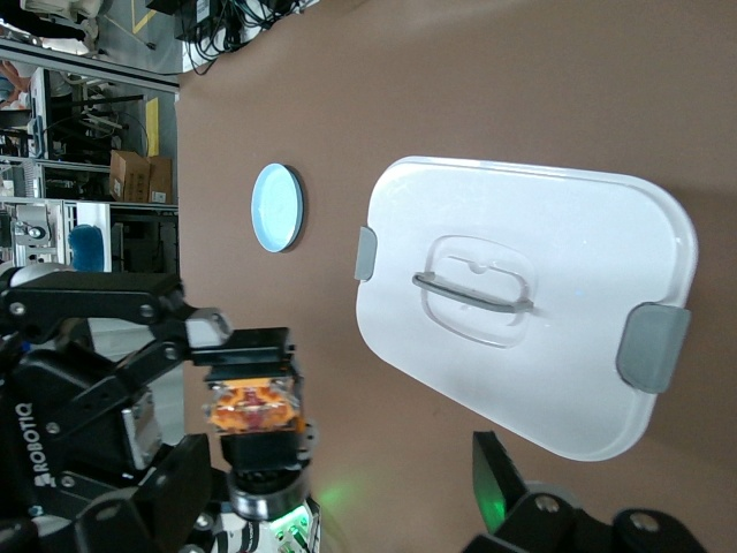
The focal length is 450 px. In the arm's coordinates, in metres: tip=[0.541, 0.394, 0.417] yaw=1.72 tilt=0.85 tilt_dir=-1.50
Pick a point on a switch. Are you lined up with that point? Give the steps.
Switch: pixel (257, 409)
Spot straight below the gripper: (611, 338)
Error right in the picture ~ -0.019 m
Error up in the picture ~ 0.012 m (measured parallel to the ground, though from here the point appears below the landing spot)
Picture right, in the arm's axes = (cos(yaw), sin(yaw)) = (cos(1.72), sin(1.72)) = (-0.149, 0.989)
Picture up, in the arm's axes = (-sin(yaw), cos(yaw)) = (-0.989, -0.149)
Move = error right * picture right + error up * picture up = -0.019 * (-0.149, 0.989) + 0.012 * (-0.989, -0.149) = (-0.009, -0.021) m
Goal = tip + move = (0.541, 0.394) + (-0.009, -0.021) = (0.532, 0.373) m
Distance to move = sqrt((-0.009)**2 + (-0.021)**2) = 0.023 m
Lined up (within 0.02 m)? 0.023 >= 0.02, so no
